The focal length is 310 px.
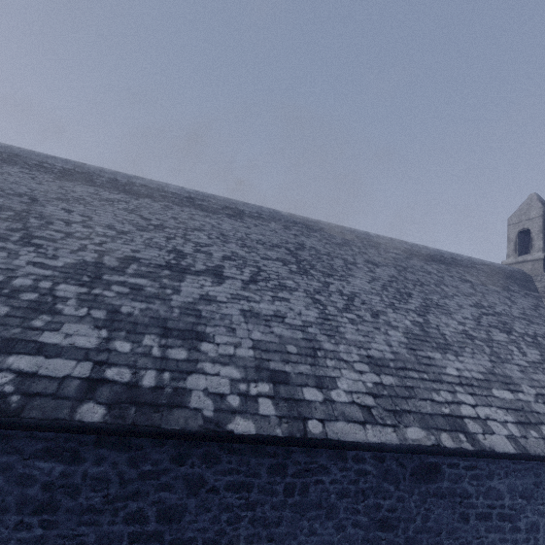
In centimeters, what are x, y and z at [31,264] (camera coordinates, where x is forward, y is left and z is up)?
(589, 469, 14)

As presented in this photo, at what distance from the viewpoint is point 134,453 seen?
405 cm

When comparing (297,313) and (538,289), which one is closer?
(297,313)

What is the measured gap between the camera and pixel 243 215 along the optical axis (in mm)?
11397

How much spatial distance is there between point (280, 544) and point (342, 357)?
3.22 metres

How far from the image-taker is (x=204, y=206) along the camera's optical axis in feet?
36.3

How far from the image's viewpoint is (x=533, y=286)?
13874 millimetres

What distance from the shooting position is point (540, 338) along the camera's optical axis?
9.83m

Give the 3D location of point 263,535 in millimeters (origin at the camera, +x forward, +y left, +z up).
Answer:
(4364, 132, -3833)

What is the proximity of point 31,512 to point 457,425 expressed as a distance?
671 centimetres

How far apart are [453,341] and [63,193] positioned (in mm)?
11443

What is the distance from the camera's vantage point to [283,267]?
876 cm

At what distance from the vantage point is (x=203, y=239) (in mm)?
8860

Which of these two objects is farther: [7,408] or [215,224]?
[215,224]

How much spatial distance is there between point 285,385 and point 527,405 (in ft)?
18.5

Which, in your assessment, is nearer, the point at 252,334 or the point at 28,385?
the point at 28,385

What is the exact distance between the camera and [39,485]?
3.69 meters

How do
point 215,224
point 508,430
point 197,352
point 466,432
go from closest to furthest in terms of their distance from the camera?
point 197,352, point 466,432, point 508,430, point 215,224

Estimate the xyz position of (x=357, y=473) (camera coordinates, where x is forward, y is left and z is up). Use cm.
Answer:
(491, -135, -323)

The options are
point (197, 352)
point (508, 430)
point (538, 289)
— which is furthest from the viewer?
point (538, 289)

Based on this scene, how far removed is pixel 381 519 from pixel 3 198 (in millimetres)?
10719

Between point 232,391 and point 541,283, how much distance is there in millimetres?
15417

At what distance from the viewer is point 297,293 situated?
777cm
